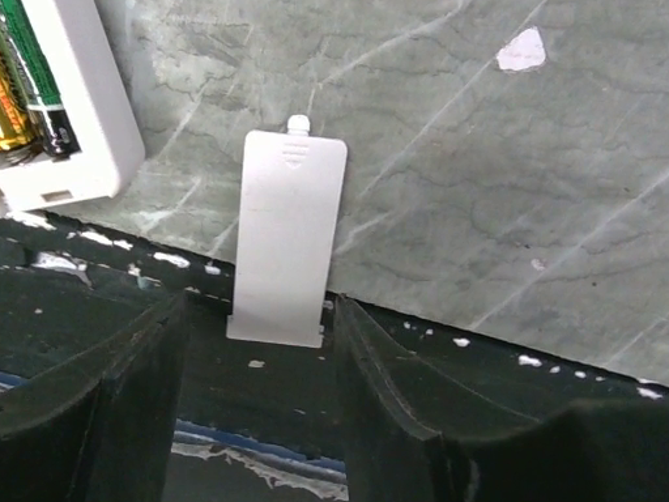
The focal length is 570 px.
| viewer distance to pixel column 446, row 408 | 0.078 metres |
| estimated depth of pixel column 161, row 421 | 0.110 metres |
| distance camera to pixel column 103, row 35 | 0.115 metres |
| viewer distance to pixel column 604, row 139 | 0.134 metres |
